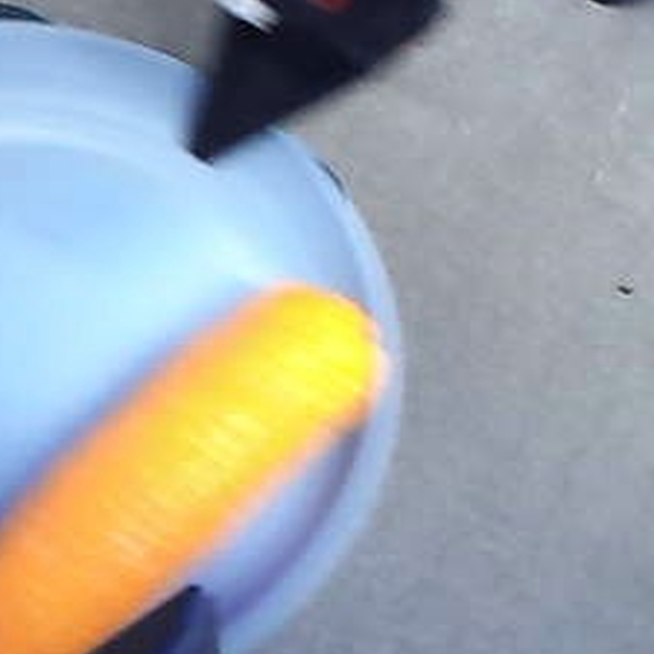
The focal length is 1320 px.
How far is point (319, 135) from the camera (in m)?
0.501
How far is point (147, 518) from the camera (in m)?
0.356
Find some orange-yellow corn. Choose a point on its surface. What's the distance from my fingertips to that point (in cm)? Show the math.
Where the fingertips would meet: pixel (526, 618), depth ≈ 12.3 cm
Orange-yellow corn: pixel (255, 398), depth ≈ 37.5 cm
Forward = object depth - fingertip depth = 37.5 - 12.3 = 25.2 cm
Right of the fingertips ≈ -7.5 cm
Down from the fingertips ≈ -0.2 cm
Distance = sqrt(forward^2 + right^2 + down^2) = sqrt(25.2^2 + (-7.5)^2 + (-0.2)^2) = 26.3 cm
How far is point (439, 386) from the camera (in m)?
0.460
